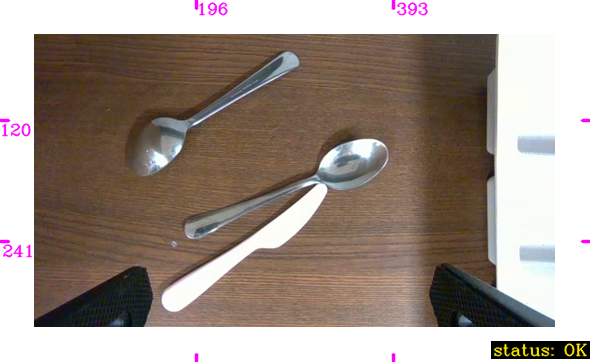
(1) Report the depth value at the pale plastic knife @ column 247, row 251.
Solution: 26.9 cm.
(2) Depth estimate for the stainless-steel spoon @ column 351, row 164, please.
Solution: 27.8 cm.
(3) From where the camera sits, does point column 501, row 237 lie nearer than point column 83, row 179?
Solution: Yes.
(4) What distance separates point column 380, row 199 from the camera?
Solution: 28.0 cm.
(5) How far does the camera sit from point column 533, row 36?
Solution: 24.7 cm.
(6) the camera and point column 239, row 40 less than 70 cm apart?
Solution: Yes.
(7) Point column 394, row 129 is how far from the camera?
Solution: 28.7 cm.
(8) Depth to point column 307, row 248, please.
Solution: 27.3 cm.
